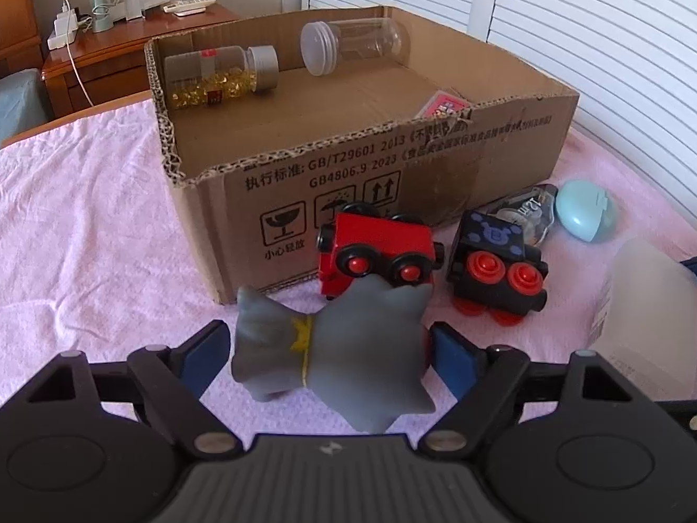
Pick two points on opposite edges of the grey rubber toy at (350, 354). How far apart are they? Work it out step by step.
Actual size ≈ 6.6 cm
Edge pixels: (232, 356), (426, 353)
Size in the image = √((426 − 232)² + (356 − 353)²) = 194 px
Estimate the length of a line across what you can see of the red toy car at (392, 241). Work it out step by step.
Actual size ≈ 4.7 cm
Edge pixels: (320, 253), (431, 236)
Size in the image = √((431 − 320)² + (253 − 236)²) = 112 px
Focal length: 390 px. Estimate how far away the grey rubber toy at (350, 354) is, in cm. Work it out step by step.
Distance from the camera = focal length × actual size ÷ size in the image = 390 × 6.6 ÷ 194 = 13.3 cm
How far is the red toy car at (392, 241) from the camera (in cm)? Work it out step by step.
Distance from the camera = focal length × actual size ÷ size in the image = 390 × 4.7 ÷ 112 = 16.4 cm
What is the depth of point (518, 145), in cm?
21.0
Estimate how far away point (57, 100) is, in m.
0.669
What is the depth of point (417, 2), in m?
0.754
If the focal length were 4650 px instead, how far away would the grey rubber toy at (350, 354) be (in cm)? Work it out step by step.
Distance from the camera = focal length × actual size ÷ size in the image = 4650 × 6.6 ÷ 194 = 158.2 cm
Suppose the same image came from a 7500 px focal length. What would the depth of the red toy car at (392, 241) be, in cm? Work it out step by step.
Distance from the camera = focal length × actual size ÷ size in the image = 7500 × 4.7 ÷ 112 = 314.7 cm
